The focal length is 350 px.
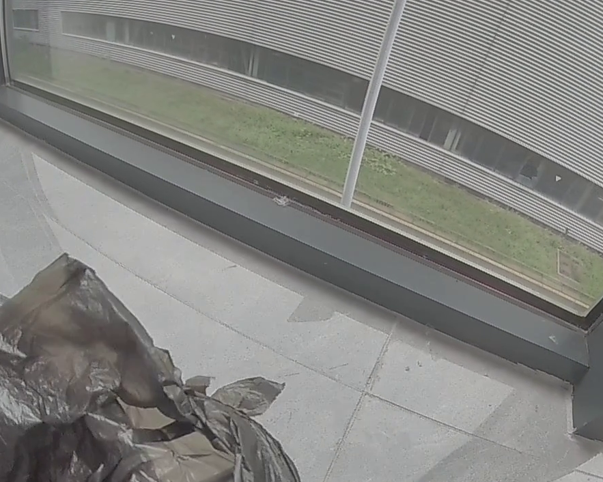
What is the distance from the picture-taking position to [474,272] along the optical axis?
16.66 inches

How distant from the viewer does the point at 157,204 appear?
0.557 m

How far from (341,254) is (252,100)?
24.8cm

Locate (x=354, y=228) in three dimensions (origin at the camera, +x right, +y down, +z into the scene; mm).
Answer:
(70, -17, 480)

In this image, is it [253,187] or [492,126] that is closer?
[492,126]

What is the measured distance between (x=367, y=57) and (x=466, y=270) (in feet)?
0.960

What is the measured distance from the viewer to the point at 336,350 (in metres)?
0.383

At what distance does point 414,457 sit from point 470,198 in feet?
0.996

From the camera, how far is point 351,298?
0.441 metres

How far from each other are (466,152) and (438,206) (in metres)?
0.080

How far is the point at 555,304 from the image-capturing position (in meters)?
0.382

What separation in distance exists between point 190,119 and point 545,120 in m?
0.503

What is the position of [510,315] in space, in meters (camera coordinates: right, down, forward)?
(0.253, 0.090, 0.375)

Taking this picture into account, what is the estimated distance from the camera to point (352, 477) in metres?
0.278

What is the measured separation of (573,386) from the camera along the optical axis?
330mm

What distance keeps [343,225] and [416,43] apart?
24.4cm

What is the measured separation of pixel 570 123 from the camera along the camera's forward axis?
293 mm

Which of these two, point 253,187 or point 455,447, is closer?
point 455,447

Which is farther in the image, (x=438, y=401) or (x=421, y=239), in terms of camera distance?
(x=421, y=239)

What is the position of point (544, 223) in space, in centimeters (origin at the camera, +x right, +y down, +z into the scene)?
(28.7, -2.8, 35.7)

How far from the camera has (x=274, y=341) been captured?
1.277 feet
